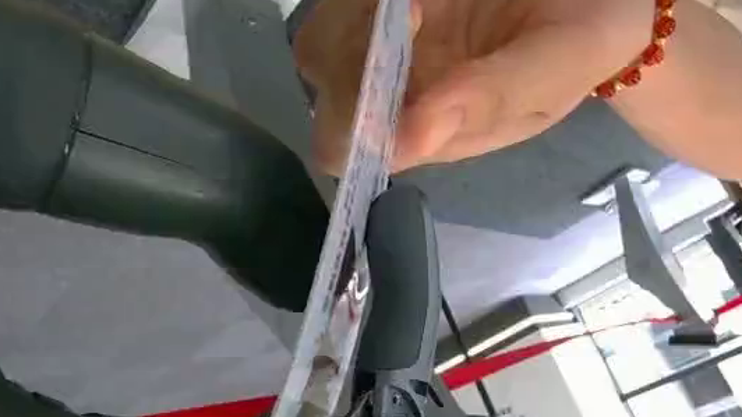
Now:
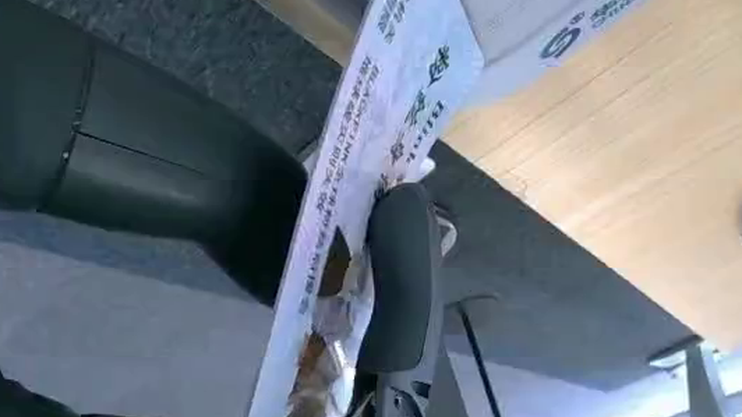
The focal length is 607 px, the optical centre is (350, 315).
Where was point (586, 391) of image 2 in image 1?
[527, 241]
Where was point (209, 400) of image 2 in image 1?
[146, 298]
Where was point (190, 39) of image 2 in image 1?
out of view
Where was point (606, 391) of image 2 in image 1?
[546, 239]
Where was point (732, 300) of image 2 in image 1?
out of view
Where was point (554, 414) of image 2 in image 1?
[500, 272]
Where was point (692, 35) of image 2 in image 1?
out of view
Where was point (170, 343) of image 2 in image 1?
[84, 239]
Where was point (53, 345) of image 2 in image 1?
out of view
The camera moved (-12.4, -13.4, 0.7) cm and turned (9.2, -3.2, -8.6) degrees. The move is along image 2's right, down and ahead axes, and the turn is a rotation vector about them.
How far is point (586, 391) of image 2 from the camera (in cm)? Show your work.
In image 1: (527, 241)
Lens distortion: small
Without the rotation = (527, 241) rotated by (-9.2, 3.2, 8.6) degrees = (566, 368)
Shift in y = 368 − 391 = -23 px
Pixels from centre = 368 − 315 = 53 px
Depth = (focal length × move down − pixels from centre × move ahead) / shift = (607 × (-13.4) − 53 × 0.7) / (-23) = (-8133.8 − 37.1) / (-23) = -8170.9 / (-23) = 355.3 cm
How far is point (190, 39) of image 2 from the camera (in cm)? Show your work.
In image 1: out of view, so can't triangulate
Depth by eye ≈ 94.5 cm
